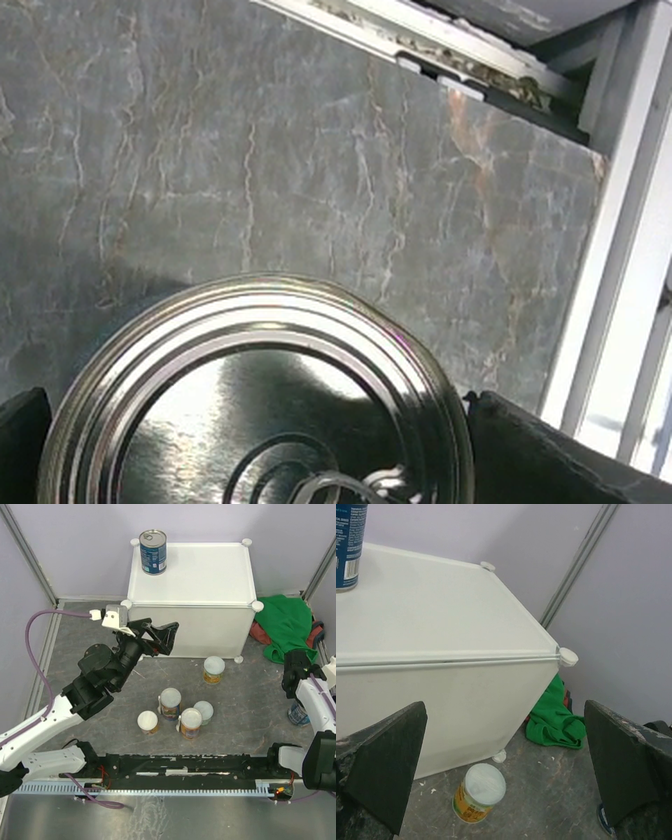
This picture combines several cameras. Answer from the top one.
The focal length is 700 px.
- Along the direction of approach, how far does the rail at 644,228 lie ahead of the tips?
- 130mm
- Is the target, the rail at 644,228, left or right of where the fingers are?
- Right
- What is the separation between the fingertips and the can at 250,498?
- 25mm
